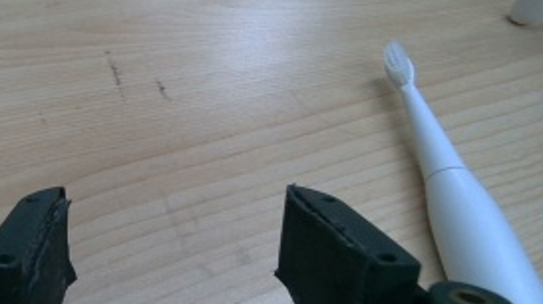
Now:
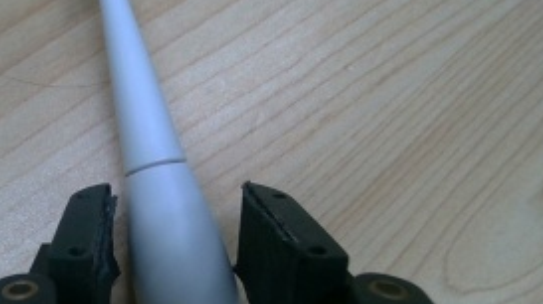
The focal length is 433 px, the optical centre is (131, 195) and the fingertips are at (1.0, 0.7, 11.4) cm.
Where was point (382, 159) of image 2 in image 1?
out of view
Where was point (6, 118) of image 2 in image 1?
[338, 146]
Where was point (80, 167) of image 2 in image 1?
[385, 179]
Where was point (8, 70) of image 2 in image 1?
[338, 125]
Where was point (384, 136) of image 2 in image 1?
out of view
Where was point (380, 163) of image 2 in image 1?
out of view
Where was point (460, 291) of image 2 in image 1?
out of view
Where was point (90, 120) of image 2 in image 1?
[390, 157]
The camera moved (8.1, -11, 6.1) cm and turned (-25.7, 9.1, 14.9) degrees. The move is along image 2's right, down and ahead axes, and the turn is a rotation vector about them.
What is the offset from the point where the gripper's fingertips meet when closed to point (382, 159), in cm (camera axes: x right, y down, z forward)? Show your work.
Match in image 1: out of view, so can't triangulate
Estimated depth ≈ 12.4 cm
Right of the camera = (x - centre x) × depth / focal length = (382 - 131) × 12.4 / 433 = 7.2 cm
Down from the camera = (y - centre y) × depth / focal length = (159 - 195) × 12.4 / 433 = -1.0 cm
Offset = (right, down, depth) - fingertips = (7.2, -1.0, 12.4) - (1.0, 0.7, 11.4) = (6.2, -1.7, 1.0) cm
Between the fingers? no
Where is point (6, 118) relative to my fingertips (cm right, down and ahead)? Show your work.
Match in image 1: (338, 146)
Lens distortion: small
With the camera's turn undone = (338, 146) rotated by (25.7, -9.1, -14.9) degrees = (241, -118)
Disparity in y = -118 - 118 = -236 px
Pixels from centre = -118 - 195 = -313 px
Depth = (focal length × move down - pixels from centre × move ahead) / disparity = (433 × (-11) - (-313) × 6.1) / (-236) = (-4763 - (-1909.3)) / (-236) = -2853.7 / (-236) = 12.1 cm
Right of the camera = (x - centre x) × depth / focal length = (6 - 131) × 12.1 / 433 = -3.5 cm
Down from the camera = (y - centre y) × depth / focal length = (118 - 195) × 12.1 / 433 = -2.2 cm
Offset = (right, down, depth) - fingertips = (-3.5, -2.2, 12.1) - (1.0, 0.7, 11.4) = (-4.5, -2.9, 0.7) cm
Between the fingers? no
